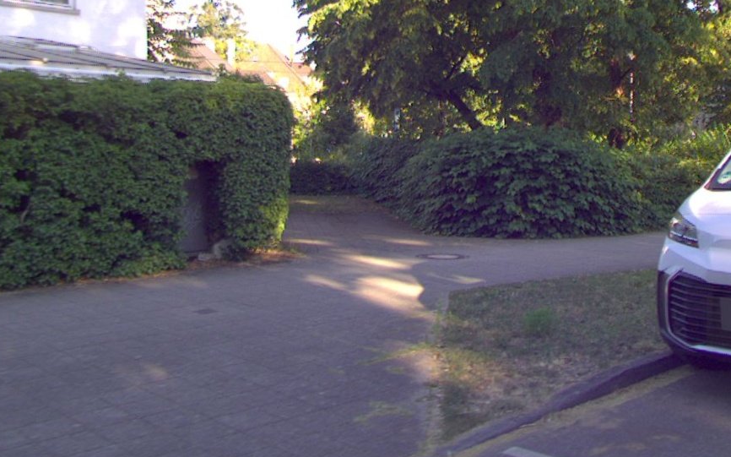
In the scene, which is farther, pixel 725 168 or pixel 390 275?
pixel 390 275

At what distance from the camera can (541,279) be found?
31.7 feet

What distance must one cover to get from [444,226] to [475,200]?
1015mm

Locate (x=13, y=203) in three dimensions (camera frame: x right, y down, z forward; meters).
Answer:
(-4.18, -0.30, 10.19)

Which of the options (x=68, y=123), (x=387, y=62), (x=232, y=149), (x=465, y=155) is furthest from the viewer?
(x=387, y=62)

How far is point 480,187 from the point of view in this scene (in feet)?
51.8

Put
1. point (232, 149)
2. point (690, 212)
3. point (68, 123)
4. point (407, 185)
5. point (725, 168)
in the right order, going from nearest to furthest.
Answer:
point (690, 212) < point (725, 168) < point (68, 123) < point (232, 149) < point (407, 185)

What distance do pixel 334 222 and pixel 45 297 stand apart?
10303 millimetres

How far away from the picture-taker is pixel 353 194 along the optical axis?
31.0 m

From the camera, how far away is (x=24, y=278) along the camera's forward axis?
9.18m

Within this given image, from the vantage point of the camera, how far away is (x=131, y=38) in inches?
621

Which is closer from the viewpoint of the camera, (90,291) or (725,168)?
(725,168)

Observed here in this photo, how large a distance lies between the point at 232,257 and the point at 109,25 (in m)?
6.32

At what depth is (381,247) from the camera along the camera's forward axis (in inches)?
509

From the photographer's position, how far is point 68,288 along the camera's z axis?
9100 mm

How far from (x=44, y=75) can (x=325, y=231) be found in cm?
736

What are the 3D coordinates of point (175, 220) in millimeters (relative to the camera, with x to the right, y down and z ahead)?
(-2314, -100, 10451)

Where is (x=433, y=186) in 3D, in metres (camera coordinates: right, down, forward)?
(1.39, -0.83, 16.86)

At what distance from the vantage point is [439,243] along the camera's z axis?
13.5 meters

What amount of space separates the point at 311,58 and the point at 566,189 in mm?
13990

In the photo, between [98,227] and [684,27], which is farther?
[684,27]

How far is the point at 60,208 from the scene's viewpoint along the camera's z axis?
934 centimetres

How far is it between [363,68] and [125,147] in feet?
34.8
